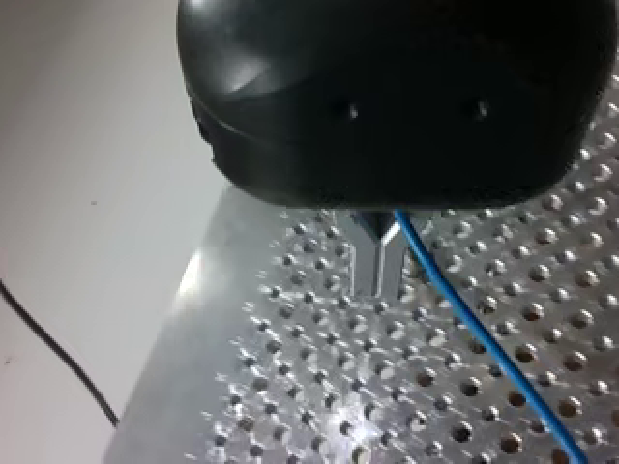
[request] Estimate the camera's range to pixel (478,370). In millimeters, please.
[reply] 258 millimeters
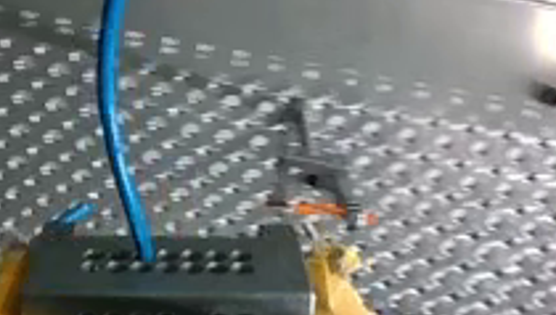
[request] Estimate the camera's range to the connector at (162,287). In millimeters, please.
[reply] 116 millimeters
